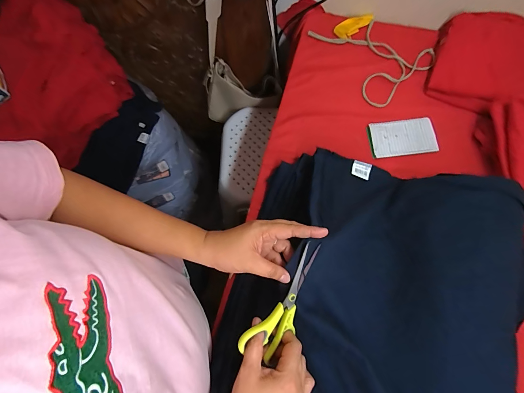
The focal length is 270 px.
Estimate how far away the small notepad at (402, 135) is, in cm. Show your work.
Edges: (369, 142), (436, 134)
Real size ≈ 15.0 cm
Size in the image = √((436 − 369)² + (142 − 134)²) = 67 px
Depth = focal length × real size / size in the image = 270 × 15.0 / 67 = 60.4 cm
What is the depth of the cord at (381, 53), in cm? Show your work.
Edges: (309, 30), (378, 108)
Real size ≈ 25.7 cm
Size in the image = √((378 − 309)² + (108 − 30)²) = 104 px
Depth = focal length × real size / size in the image = 270 × 25.7 / 104 = 66.7 cm
